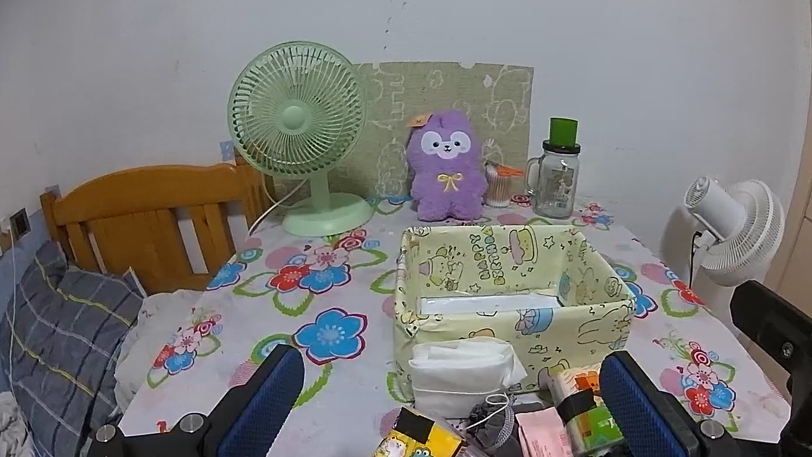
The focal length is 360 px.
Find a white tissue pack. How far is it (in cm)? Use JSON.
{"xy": [464, 372], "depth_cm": 22.9}
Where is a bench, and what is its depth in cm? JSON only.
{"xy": [207, 181], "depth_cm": 64.8}
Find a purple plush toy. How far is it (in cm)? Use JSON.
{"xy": [447, 169], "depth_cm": 61.7}
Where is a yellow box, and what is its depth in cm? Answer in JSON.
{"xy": [507, 299], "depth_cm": 40.9}
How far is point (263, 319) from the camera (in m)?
0.379
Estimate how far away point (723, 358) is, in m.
0.311
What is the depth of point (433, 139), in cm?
63.2
